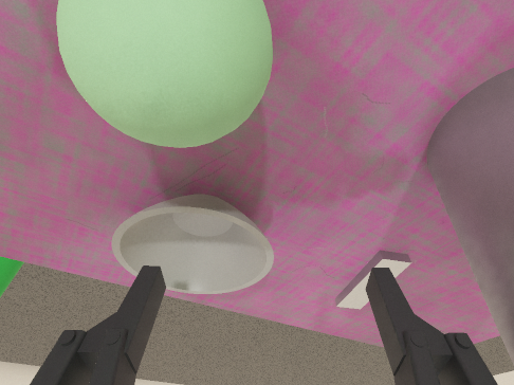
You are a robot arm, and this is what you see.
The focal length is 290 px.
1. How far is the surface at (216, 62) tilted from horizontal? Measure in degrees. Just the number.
37
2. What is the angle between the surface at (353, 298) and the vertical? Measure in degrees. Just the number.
89
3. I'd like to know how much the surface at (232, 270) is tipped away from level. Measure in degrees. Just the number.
54
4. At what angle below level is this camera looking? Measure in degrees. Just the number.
43
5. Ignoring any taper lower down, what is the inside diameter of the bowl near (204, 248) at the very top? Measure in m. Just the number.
0.08
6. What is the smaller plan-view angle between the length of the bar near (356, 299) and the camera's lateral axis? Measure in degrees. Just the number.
77
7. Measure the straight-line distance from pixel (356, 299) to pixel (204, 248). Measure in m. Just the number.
0.14
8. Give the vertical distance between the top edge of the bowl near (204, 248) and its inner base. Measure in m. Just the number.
0.03
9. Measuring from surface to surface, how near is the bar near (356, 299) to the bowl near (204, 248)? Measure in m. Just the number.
0.09
